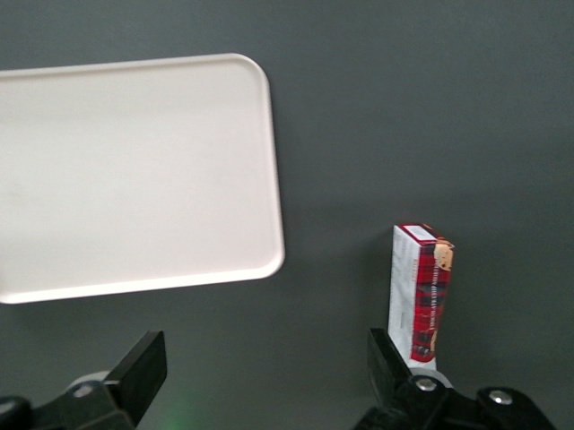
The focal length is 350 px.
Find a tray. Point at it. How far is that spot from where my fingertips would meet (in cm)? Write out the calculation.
Where the fingertips would meet: pixel (263, 331), depth ≈ 16.3 cm
Tray: pixel (134, 174), depth ≈ 41.3 cm
Ahead = object depth − fingertip depth = 41.3 − 16.3 = 25.0 cm
Right of the fingertips ≈ -17.2 cm
Down from the fingertips ≈ -10.7 cm
Straight-line distance = √(ahead² + right² + down²) = √(25.0² + (-17.2)² + (-10.7)²) = 32.2 cm
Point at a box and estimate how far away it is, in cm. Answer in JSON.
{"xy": [422, 291], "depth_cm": 39.7}
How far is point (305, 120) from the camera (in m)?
0.412
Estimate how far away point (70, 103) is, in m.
0.387
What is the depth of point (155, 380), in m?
0.138
